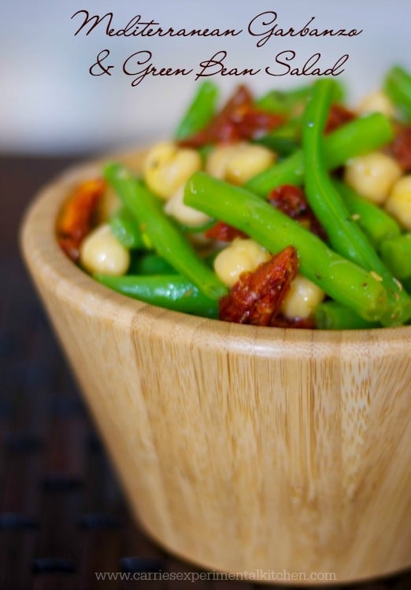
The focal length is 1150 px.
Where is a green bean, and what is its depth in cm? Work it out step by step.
Location: (286, 234)
Edges: (190, 178), (386, 307)
Size in pixels = √((386 - 190)² + (307 - 178)²) = 235 px
Physical size ≈ 5.0 cm
Depth = focal length × physical size / size in pixels = 1150 × 5.0 / 235 = 24.5 cm
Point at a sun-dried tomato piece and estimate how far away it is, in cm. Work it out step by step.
Location: (235, 122)
Edges: (179, 143), (282, 115)
Size in pixels = √((282 - 179)² + (143 - 115)²) = 107 px
Physical size ≈ 2.7 cm
Depth = focal length × physical size / size in pixels = 1150 × 2.7 / 107 = 29.0 cm
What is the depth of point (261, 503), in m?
0.257
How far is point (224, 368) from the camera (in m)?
0.233
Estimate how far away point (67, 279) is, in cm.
25.4
